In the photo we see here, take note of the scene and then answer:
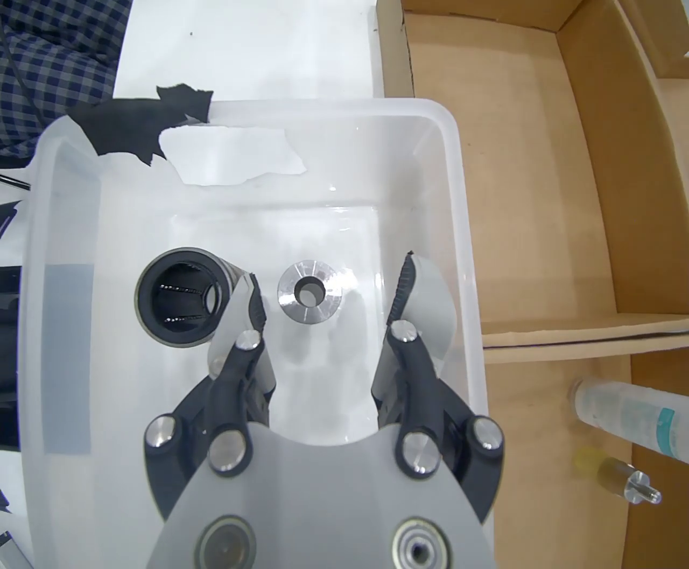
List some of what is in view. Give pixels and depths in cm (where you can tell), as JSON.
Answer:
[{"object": "bottle", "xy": [630, 412]}, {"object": "small silver cone-shaped bushing", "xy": [310, 291]}, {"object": "black cylindrical bearing", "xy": [180, 300], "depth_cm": 15.2}, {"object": "clear plastic bin", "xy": [458, 215]}, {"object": "box wall", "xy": [582, 328]}]

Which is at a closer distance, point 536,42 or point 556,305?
point 556,305

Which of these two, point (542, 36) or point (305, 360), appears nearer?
point (305, 360)

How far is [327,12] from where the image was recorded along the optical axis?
0.237 m

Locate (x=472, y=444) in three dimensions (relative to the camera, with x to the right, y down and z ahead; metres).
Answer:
(0.036, 0.044, 0.064)

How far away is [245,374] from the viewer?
0.077 metres

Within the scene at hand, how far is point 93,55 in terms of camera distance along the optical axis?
33.2cm

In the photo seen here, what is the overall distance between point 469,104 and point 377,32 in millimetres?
114

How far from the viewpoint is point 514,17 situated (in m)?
0.230

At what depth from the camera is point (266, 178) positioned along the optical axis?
17.0 cm

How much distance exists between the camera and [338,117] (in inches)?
4.74

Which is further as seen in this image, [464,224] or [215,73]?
[215,73]

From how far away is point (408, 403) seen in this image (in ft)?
0.222

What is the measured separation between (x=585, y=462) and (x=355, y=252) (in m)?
0.266

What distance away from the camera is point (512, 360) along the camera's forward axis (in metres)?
0.136

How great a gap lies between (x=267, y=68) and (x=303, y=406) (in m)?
0.292

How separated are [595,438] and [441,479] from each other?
26.4 centimetres

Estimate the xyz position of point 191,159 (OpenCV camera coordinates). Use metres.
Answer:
(-0.081, -0.066, 0.145)
